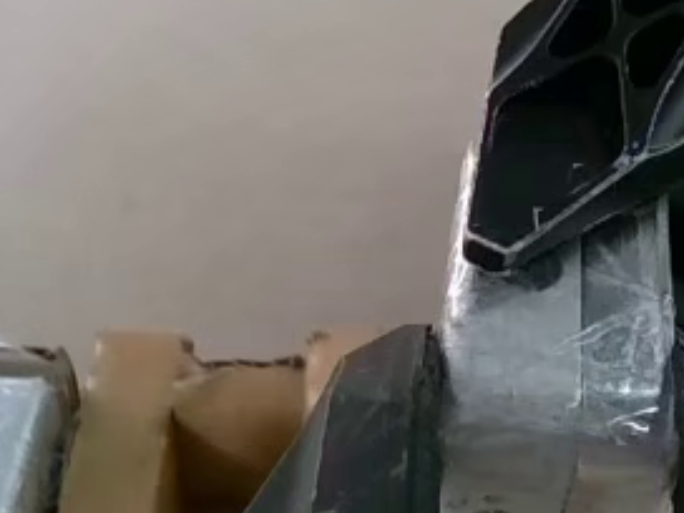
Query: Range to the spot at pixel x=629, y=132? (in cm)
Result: about 10 centimeters
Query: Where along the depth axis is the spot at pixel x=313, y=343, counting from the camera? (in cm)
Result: about 21 centimeters
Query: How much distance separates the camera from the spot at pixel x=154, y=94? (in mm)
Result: about 336 millimeters
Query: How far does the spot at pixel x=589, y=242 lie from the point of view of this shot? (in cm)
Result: about 10 centimeters
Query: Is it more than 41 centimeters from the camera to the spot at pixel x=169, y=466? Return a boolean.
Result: false
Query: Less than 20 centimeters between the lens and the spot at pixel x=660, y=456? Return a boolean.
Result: true
